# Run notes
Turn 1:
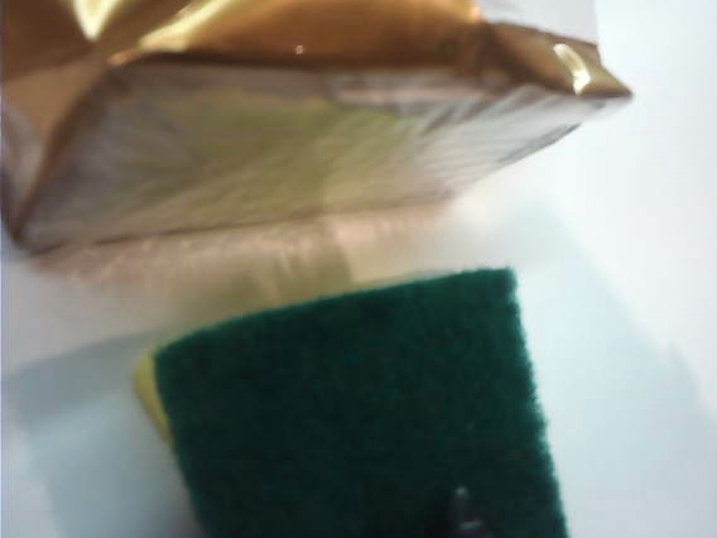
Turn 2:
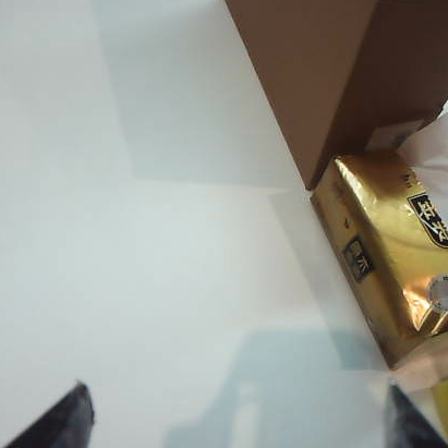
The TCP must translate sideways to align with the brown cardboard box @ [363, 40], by 0.049 m to the right.
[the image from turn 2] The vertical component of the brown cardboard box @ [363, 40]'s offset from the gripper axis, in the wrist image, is 0.028 m up.
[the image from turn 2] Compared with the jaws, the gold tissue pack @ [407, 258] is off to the right.
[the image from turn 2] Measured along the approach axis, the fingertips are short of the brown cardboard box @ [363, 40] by 0.209 m.
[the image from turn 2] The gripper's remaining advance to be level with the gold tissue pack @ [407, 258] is 0.184 m.
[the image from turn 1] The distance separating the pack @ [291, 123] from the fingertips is 0.063 m.
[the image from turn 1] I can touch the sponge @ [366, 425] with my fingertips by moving 0.002 m to the right, 0.018 m up and 0.002 m forward.
